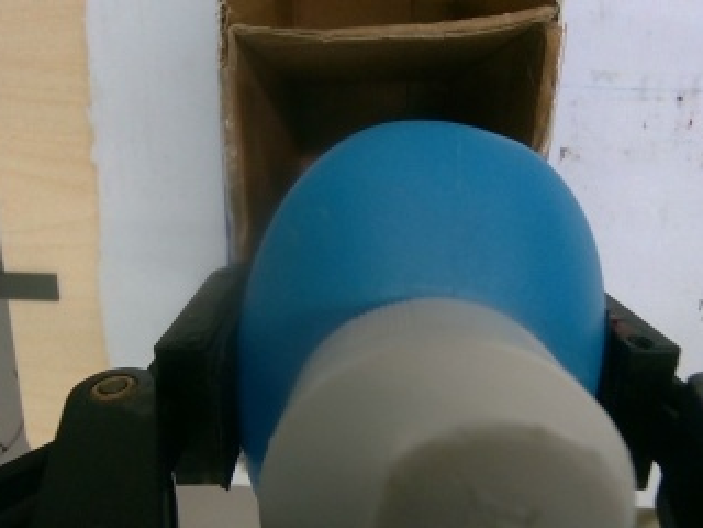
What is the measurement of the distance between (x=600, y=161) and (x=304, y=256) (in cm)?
28.9

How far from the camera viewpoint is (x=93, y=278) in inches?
13.94

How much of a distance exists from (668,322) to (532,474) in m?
0.349

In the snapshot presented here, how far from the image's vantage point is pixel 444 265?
73 mm

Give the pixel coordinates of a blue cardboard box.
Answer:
(385, 67)

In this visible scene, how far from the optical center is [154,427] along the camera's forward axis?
0.061 m

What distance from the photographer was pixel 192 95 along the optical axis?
30.9cm

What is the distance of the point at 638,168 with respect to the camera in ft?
1.004

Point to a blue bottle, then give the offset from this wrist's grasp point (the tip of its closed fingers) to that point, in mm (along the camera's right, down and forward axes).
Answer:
(429,254), offset (3, -8, -40)

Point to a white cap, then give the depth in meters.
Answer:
[444,430], 0.048 meters

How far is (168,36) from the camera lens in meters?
0.299

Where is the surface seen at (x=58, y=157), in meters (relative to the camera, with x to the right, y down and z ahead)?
(-0.208, -0.076, 0.331)

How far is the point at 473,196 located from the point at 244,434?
5.5 cm

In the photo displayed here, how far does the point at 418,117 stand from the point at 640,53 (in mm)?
138

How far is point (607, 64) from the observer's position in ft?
0.955

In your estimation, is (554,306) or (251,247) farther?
(251,247)

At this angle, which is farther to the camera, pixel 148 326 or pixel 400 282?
pixel 148 326

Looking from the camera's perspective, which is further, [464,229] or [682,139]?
[682,139]

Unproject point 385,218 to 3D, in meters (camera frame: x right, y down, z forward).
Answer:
(0.005, -0.007, 0.075)

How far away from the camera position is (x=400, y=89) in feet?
0.976
